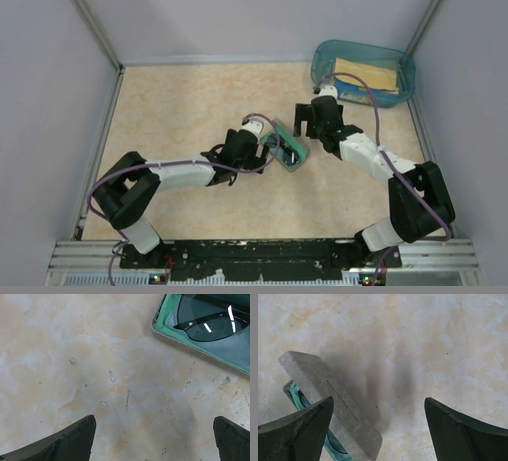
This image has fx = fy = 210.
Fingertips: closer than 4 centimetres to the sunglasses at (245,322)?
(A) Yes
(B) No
B
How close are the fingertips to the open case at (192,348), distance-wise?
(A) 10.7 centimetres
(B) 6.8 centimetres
B
